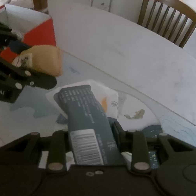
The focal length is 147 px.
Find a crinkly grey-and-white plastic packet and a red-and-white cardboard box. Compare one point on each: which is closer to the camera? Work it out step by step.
Crinkly grey-and-white plastic packet: at (86, 113), depth ≈ 10.5 cm
Red-and-white cardboard box: at (39, 34), depth ≈ 31.9 cm
Compare the depths: 10.5 < 31.9
Closer to the camera: crinkly grey-and-white plastic packet
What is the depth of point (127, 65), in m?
0.402
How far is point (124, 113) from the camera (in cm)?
32.1
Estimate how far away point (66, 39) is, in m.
0.439
